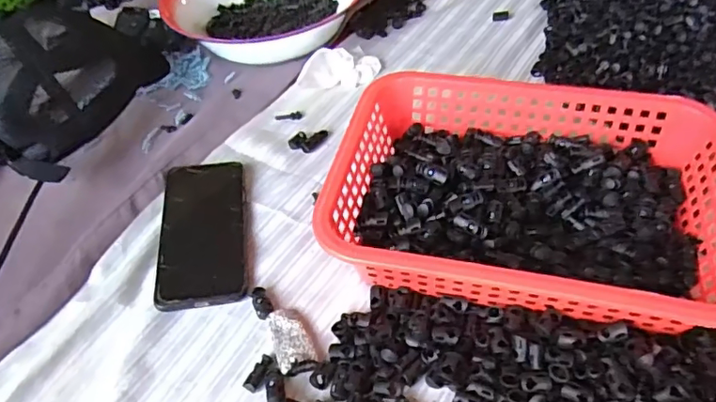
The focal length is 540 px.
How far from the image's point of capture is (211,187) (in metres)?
0.52

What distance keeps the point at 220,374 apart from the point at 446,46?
0.47 metres

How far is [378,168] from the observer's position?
47.1cm

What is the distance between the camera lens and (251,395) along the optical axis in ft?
1.27

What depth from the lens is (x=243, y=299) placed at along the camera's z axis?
0.44m

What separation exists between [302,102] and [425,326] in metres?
0.31

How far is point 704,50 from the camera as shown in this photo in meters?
0.54

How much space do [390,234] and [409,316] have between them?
0.210 feet

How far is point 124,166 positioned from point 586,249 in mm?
441

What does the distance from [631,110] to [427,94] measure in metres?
0.18

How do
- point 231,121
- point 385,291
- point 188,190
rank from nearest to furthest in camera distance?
1. point 385,291
2. point 188,190
3. point 231,121

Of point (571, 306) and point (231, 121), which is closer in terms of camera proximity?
point (571, 306)

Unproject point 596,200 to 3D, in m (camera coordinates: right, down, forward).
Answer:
(0.189, 0.000, 0.427)

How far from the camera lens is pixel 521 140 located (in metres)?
0.48

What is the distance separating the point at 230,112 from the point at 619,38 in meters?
0.43

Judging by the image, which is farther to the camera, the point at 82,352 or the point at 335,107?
the point at 335,107

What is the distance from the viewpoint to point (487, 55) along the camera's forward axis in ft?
2.10

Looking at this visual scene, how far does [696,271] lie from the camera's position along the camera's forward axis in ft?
1.27

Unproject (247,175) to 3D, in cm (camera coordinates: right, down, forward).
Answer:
(-10.9, -2.6, 53.4)

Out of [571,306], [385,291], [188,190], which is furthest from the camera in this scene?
[188,190]

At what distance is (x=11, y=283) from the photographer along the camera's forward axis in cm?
45.6

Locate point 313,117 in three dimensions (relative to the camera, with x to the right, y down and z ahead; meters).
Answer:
(-0.049, -0.091, 0.587)
